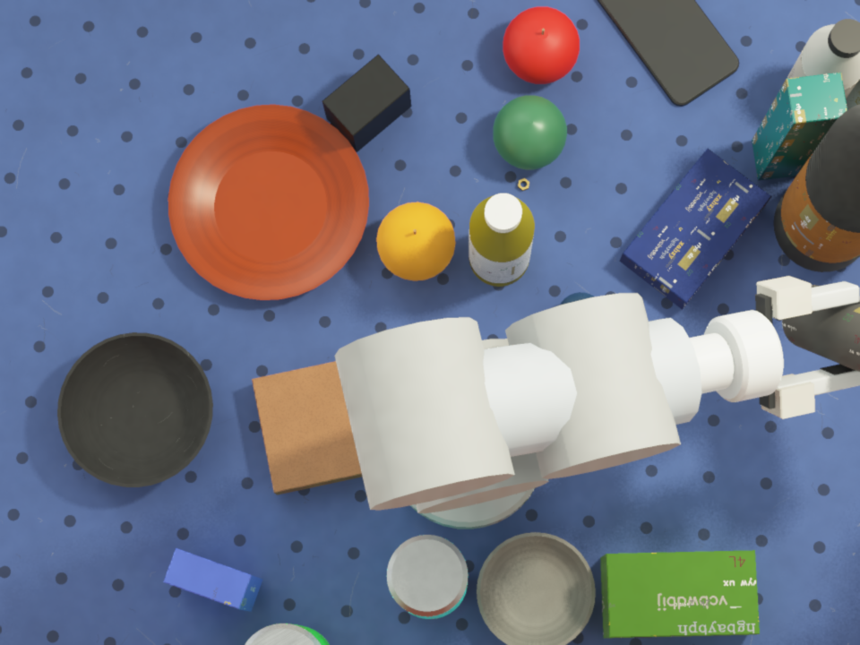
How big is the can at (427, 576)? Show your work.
Actual size ~ 6.7 cm
Endpoints: (427, 535), (427, 618)
Size in the image = 618 - 535 = 83 px
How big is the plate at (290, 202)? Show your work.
Actual size ~ 18.0 cm
Endpoints: (168, 202), (368, 202)
Size in the image = 368 - 168 = 200 px
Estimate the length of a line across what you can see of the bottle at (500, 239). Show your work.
Actual size ~ 5.2 cm
Endpoints: (470, 238), (532, 241)
Size in the image = sqrt((532 - 470)**2 + (241 - 238)**2) = 62 px
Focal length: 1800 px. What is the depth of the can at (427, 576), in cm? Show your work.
Distance = focal length * actual size / size in the image = 1800 * 6.7 / 83 = 145.3 cm
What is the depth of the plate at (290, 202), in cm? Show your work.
Distance = focal length * actual size / size in the image = 1800 * 18.0 / 200 = 162.0 cm
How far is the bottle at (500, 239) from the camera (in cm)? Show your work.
Distance = focal length * actual size / size in the image = 1800 * 5.2 / 62 = 151.0 cm
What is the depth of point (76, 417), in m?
1.593
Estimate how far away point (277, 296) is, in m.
1.606
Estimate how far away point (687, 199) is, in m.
1.602
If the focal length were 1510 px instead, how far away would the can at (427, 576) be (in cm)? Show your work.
Distance = focal length * actual size / size in the image = 1510 * 6.7 / 83 = 121.9 cm
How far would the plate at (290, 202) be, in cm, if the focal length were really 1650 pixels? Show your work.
Distance = focal length * actual size / size in the image = 1650 * 18.0 / 200 = 148.5 cm
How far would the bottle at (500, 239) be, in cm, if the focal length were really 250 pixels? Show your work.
Distance = focal length * actual size / size in the image = 250 * 5.2 / 62 = 21.0 cm
